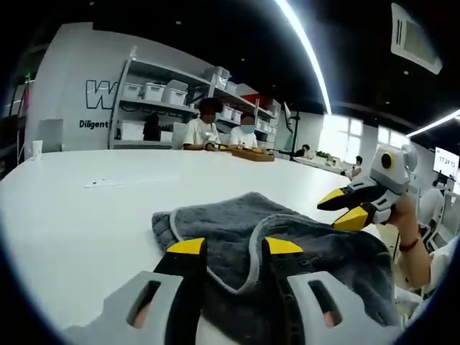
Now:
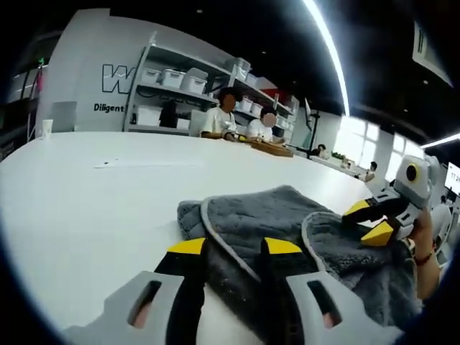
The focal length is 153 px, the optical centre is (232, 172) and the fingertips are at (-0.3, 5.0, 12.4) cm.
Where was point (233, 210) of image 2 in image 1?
[198, 217]
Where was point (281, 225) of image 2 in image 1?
[238, 228]
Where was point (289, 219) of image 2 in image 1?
[246, 222]
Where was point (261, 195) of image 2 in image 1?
[227, 203]
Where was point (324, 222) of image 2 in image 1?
[281, 223]
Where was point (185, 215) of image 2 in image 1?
[157, 224]
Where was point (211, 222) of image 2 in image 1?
[177, 229]
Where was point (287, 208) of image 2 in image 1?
[251, 213]
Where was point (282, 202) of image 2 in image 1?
[247, 208]
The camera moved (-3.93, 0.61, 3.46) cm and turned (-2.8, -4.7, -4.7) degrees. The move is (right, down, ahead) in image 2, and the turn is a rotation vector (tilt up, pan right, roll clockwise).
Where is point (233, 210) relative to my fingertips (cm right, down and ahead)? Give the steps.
In image 1: (198, 217)
Lens distortion: too large to triangulate
Depth: about 18.3 cm
Right of the camera = (x - centre x) * depth / focal length = (233 - 232) * 18.3 / 153 = 0.1 cm
Down from the camera = (y - centre y) * depth / focal length = (210 - 172) * 18.3 / 153 = 4.5 cm
Offset = (right, down, depth) - fingertips = (0.1, 4.5, 18.3) - (-0.3, 5.0, 12.4) = (0.4, -0.5, 5.9) cm
Between the fingers? no
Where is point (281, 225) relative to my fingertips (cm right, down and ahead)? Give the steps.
In image 1: (238, 228)
Lens distortion: too large to triangulate
Depth: about 16.4 cm
Right of the camera: about 5.7 cm
Down from the camera: about 6.2 cm
Offset = (right, down, depth) - fingertips = (5.7, 6.2, 16.4) - (-0.3, 5.0, 12.4) = (6.0, 1.2, 4.0) cm
Between the fingers? no
